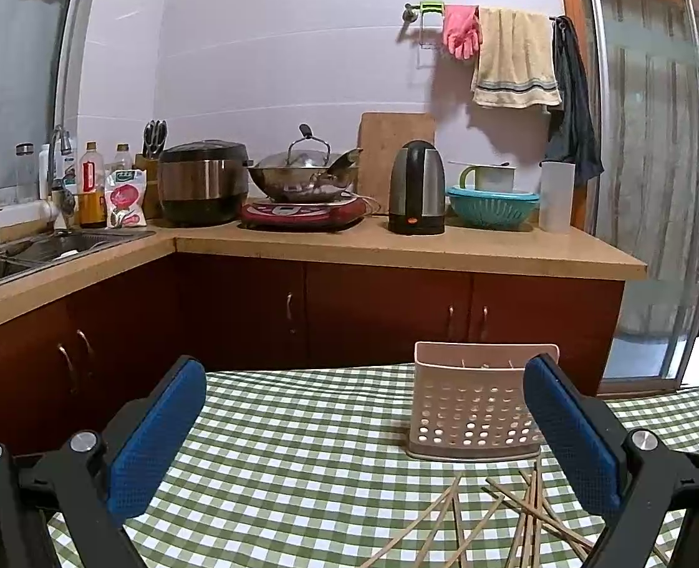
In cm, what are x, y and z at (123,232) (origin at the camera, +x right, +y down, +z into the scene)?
(-61.7, -12.7, 91.4)

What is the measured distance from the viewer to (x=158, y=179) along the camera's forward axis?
3.263ft

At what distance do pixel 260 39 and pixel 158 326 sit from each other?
1.112 m

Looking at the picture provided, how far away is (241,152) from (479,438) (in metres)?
0.998

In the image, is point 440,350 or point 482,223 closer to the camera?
point 440,350

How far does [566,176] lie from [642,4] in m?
1.217

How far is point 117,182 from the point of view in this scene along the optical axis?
101.6 cm

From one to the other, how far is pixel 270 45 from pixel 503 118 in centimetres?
90.5

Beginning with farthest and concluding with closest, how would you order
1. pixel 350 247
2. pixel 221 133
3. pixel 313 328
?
1. pixel 221 133
2. pixel 313 328
3. pixel 350 247

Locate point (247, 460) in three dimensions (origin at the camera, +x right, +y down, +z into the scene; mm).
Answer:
(-132, 229, 448)

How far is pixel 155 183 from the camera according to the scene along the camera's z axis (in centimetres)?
109.9

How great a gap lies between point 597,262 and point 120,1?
1849 mm

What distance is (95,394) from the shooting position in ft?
2.112

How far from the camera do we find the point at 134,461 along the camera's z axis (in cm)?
7.1

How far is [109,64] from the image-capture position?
1.096 metres

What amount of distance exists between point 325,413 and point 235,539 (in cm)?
25.9

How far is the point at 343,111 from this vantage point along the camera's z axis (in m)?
1.261

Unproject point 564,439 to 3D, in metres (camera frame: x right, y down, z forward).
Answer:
(0.055, 0.042, 0.083)

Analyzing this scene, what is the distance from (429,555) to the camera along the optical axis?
312mm

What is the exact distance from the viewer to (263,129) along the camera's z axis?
1336 millimetres

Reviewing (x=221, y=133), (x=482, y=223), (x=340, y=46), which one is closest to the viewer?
(x=482, y=223)

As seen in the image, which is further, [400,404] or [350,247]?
[350,247]

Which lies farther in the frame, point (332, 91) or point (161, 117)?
point (161, 117)
